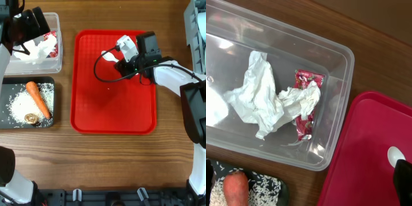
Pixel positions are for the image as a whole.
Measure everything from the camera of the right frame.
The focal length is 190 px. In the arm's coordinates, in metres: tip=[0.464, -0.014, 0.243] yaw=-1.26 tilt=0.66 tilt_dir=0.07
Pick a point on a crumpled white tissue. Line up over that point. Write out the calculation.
Crumpled white tissue: pixel (259, 97)
Spot straight below the gripper: (278, 146)
Error right in the picture ≈ -0.037 m
Error up in the picture ≈ 0.082 m
Picture right, in the arm's axes = (cos(yaw), sin(yaw)) = (cos(-1.26), sin(-1.26)) = (0.306, -0.952)
Picture up, in the arm's axes = (-sin(yaw), cos(yaw)) = (0.952, 0.306)
Move = error right * picture right + error up * picture up = -0.037 * (0.306, -0.952) + 0.082 * (0.952, 0.306) = (0.067, 0.060) m
New position = tip + move = (0.464, -0.014) + (0.067, 0.060) = (0.531, 0.046) m
Length of the move = sqrt(0.067^2 + 0.060^2) = 0.090 m
Lined up to begin with (within 0.02 m)? 0.090 >= 0.02, so no
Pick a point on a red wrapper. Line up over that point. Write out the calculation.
Red wrapper: pixel (308, 80)
Spot straight below the gripper: (278, 146)
Error right in the picture ≈ 0.048 m
Error up in the picture ≈ 0.120 m
Picture right, in the arm's axes = (cos(yaw), sin(yaw)) = (cos(-1.26), sin(-1.26)) = (0.306, -0.952)
Picture up, in the arm's axes = (-sin(yaw), cos(yaw)) = (0.952, 0.306)
Move = error right * picture right + error up * picture up = 0.048 * (0.306, -0.952) + 0.120 * (0.952, 0.306) = (0.129, -0.009) m
New position = tip + move = (0.464, -0.014) + (0.129, -0.009) = (0.593, -0.023) m
Length of the move = sqrt(0.129^2 + (-0.009)^2) = 0.129 m
Lined up to begin with (within 0.02 m)? 0.129 >= 0.02, so no
